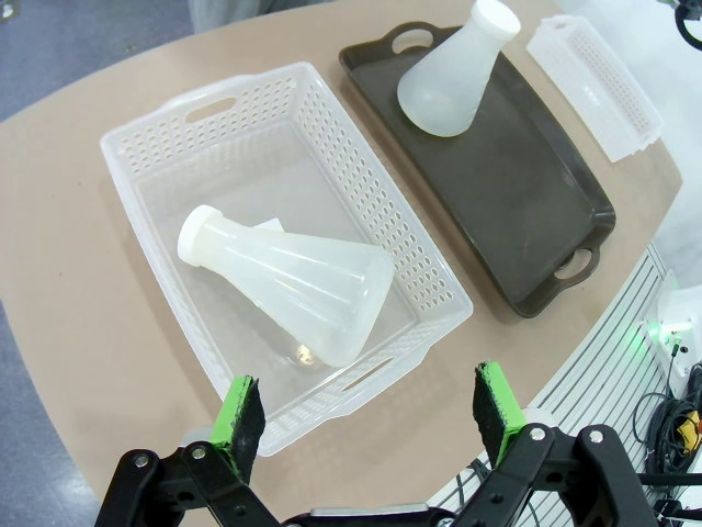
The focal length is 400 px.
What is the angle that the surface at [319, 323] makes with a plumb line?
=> roughly 53°
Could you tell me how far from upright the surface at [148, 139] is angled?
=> roughly 5°
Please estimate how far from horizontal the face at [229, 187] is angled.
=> roughly 1°
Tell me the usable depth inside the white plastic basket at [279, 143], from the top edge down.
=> roughly 7.4 cm
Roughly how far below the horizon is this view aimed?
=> roughly 66°
